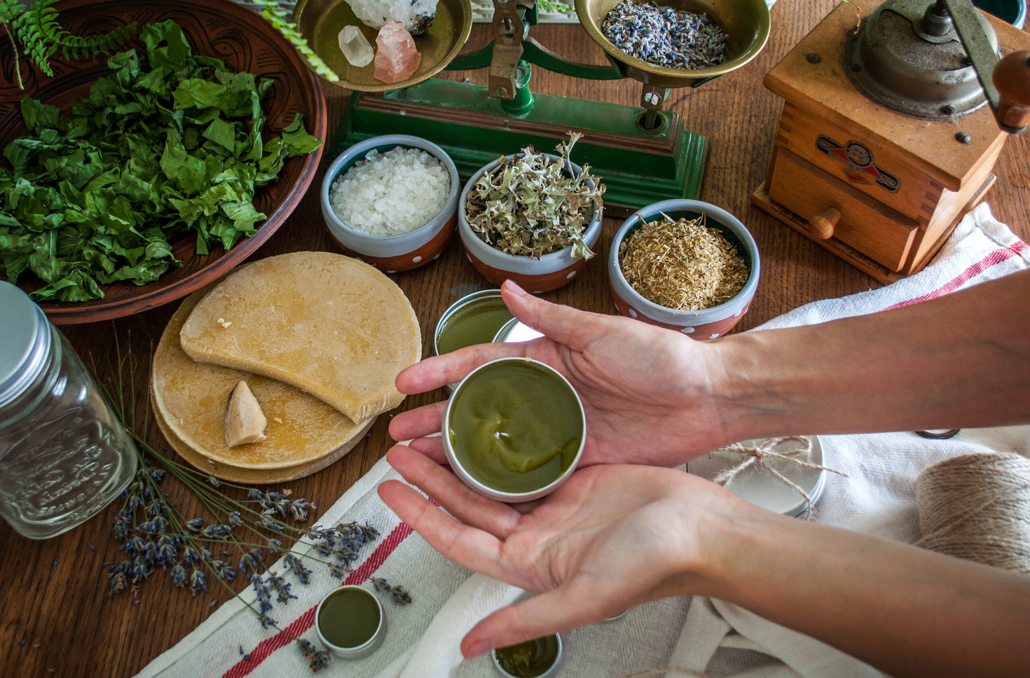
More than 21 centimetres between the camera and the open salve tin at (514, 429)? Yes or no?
yes
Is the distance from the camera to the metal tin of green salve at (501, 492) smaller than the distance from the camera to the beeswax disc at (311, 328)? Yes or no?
yes
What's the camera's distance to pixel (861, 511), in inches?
19.7 inches
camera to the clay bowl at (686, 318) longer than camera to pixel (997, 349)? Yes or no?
yes
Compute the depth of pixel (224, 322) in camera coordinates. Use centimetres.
54.9 centimetres
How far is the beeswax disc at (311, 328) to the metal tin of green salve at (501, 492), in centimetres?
18.5 centimetres
